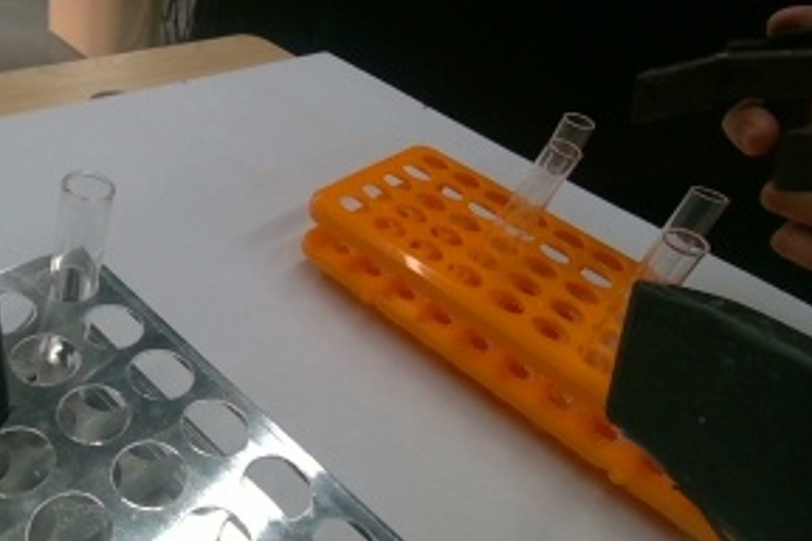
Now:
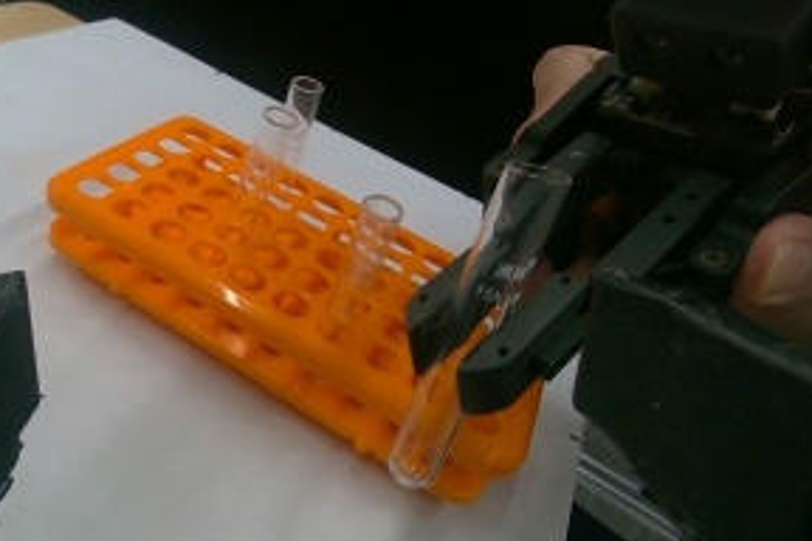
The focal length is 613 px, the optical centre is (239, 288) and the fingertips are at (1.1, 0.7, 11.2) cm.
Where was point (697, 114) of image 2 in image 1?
out of view
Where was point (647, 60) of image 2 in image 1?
out of view
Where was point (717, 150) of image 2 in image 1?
out of view
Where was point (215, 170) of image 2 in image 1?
[456, 198]
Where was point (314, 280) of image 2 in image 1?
[568, 309]
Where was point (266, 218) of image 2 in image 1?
[512, 247]
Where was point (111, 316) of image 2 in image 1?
[357, 324]
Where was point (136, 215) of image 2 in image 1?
[394, 232]
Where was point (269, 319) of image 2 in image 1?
[528, 340]
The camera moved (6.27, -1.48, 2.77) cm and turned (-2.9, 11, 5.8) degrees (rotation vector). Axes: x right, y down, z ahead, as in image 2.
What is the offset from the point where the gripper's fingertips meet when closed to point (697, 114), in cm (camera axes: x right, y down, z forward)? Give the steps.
In image 1: out of view, so can't triangulate
Estimated depth ≈ 16.7 cm
Right of the camera ≈ 12.7 cm
Down from the camera ≈ -4.8 cm
Offset = (right, down, depth) - fingertips = (12.7, -4.8, 16.7) - (1.1, 0.7, 11.2) = (11.6, -5.5, 5.5) cm
Would the fingertips close on that exact spot? no
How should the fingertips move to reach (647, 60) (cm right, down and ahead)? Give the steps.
In image 1: out of view, so can't triangulate
Estimated depth ≈ 16.6 cm
Right of the camera ≈ 11.2 cm
Down from the camera ≈ -6.3 cm
Offset = (right, down, depth) - fingertips = (11.2, -6.3, 16.6) - (1.1, 0.7, 11.2) = (10.1, -7.0, 5.4) cm
Would the fingertips close on that exact spot? no
